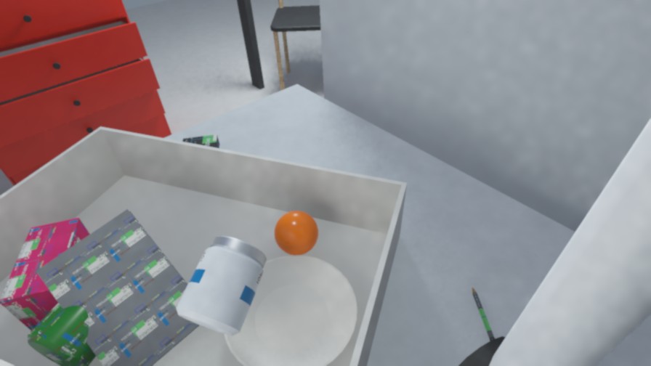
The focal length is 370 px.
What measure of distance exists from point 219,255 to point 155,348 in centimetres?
15.0

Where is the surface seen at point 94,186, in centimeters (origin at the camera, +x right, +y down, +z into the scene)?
(-45.7, 0.8, 73.0)

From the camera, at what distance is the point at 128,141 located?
716mm

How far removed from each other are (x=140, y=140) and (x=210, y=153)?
154 millimetres

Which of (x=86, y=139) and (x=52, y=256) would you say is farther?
(x=86, y=139)

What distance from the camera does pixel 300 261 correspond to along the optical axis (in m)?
0.578

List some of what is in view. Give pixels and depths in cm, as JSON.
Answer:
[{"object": "jar", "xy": [223, 285], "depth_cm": 43.1}, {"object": "pencil", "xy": [482, 314], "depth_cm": 51.6}, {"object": "book", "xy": [122, 293], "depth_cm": 48.1}, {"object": "plate", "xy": [296, 315], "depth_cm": 52.7}]

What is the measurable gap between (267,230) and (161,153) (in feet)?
0.843

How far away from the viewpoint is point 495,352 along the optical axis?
35.4 cm

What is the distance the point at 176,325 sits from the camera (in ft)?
1.568

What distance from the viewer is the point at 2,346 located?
0.514 m

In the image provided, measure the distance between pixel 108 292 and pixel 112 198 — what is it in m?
0.320

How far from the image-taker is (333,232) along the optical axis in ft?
2.125

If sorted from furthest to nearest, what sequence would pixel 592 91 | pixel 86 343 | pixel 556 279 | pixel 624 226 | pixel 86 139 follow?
pixel 86 139
pixel 592 91
pixel 86 343
pixel 556 279
pixel 624 226

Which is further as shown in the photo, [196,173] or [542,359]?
[196,173]

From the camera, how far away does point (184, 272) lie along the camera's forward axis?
597 millimetres

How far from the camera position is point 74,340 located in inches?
17.61

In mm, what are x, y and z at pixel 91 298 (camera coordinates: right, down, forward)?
(-299, 148, 473)
